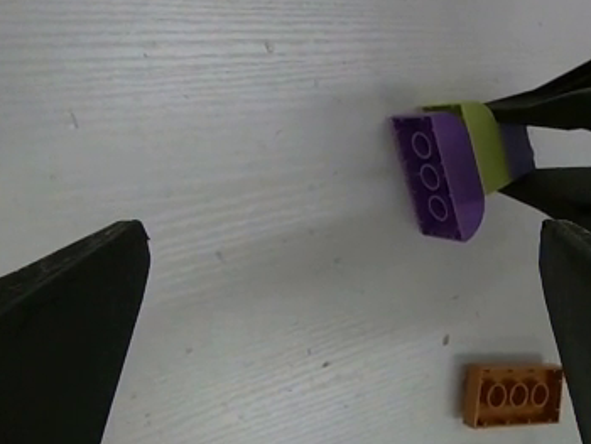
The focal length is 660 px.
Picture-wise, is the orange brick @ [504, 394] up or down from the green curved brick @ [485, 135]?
down

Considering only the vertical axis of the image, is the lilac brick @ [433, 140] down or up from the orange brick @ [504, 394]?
up

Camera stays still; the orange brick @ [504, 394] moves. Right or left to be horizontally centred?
left

